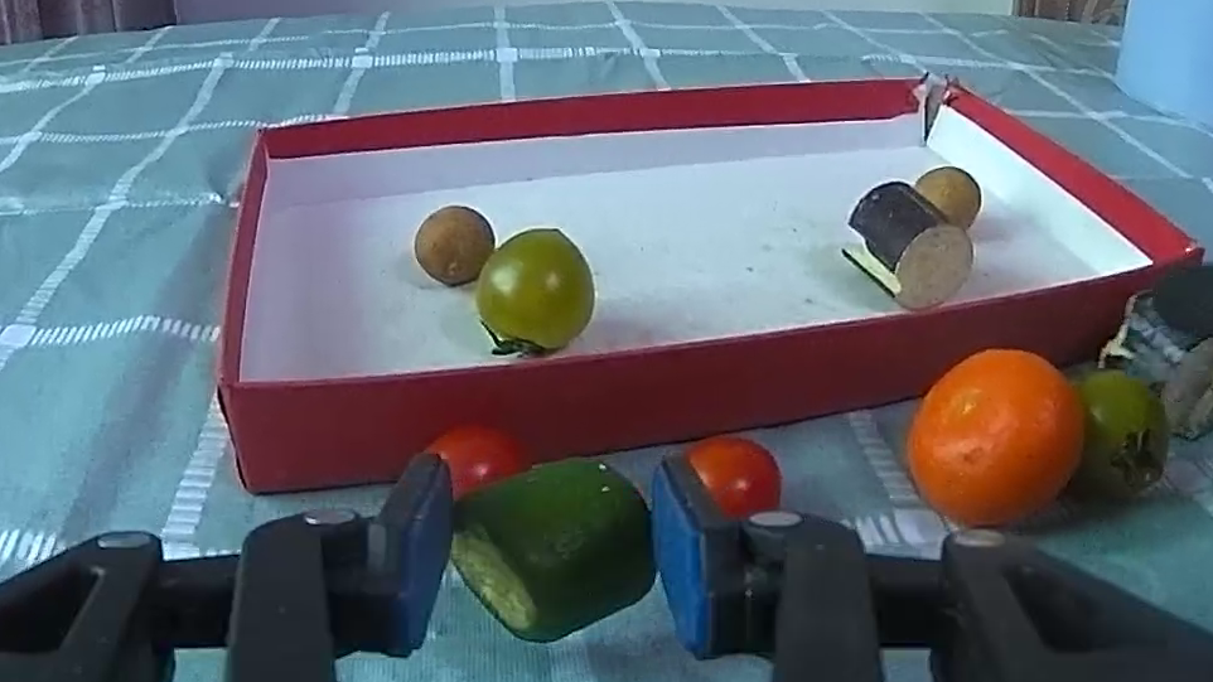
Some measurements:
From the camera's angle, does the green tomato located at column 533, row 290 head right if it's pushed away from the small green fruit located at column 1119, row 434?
no
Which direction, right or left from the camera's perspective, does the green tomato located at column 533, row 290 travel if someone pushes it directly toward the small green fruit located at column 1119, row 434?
right
